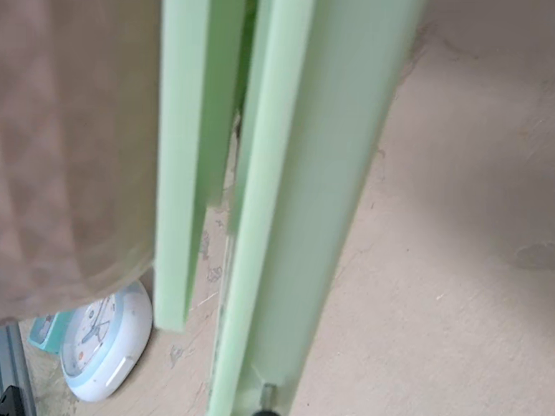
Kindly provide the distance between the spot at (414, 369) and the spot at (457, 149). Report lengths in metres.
0.129 meters

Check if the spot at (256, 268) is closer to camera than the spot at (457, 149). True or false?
True

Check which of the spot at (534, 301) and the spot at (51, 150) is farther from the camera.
The spot at (534, 301)

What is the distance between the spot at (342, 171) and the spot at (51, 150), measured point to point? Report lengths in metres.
0.045 meters

